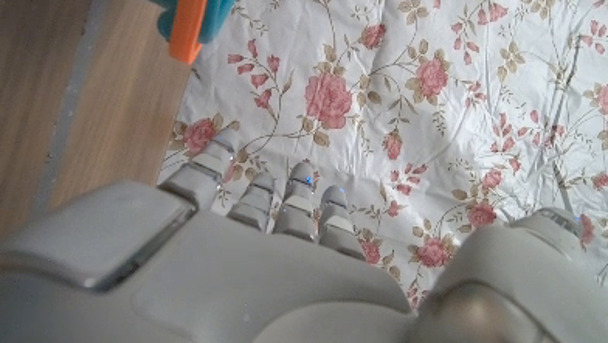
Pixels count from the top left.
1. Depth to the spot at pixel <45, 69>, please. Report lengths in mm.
About 214 mm from the camera.
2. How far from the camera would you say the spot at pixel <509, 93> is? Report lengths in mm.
Close to 579 mm.
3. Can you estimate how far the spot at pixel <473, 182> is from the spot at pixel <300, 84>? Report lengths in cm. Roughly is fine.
roughly 34 cm
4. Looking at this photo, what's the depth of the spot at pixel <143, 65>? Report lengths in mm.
About 344 mm.
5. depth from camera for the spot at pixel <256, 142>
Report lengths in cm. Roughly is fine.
Estimated at 55 cm.
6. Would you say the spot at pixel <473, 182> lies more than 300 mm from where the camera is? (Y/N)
Y
